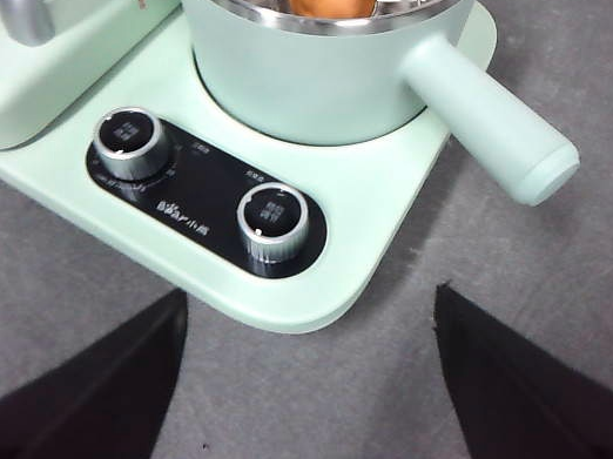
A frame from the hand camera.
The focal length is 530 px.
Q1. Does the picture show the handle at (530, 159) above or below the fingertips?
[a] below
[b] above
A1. b

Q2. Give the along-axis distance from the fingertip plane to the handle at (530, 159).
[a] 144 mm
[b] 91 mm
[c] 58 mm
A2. b

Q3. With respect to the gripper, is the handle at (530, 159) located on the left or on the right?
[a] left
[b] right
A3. b

